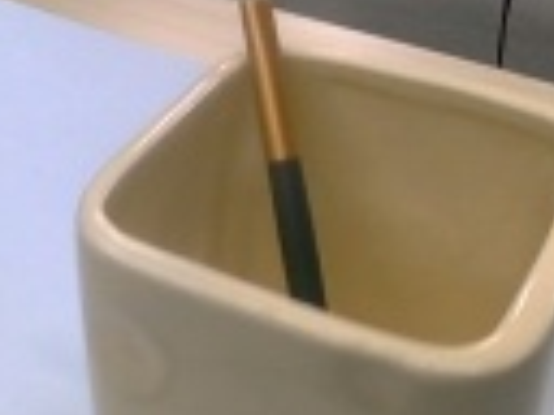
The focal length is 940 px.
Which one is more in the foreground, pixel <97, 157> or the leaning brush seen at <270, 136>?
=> It looks like the leaning brush seen at <270, 136> is nearer.
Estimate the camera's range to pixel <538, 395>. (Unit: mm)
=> The camera is 157 mm from pixel <538, 395>.
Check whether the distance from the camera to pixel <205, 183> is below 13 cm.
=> no
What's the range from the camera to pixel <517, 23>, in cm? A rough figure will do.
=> About 161 cm.
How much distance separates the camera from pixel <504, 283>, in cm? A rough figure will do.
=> 22 cm or so.
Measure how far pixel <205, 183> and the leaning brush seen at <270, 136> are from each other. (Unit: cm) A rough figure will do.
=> I get 2 cm.
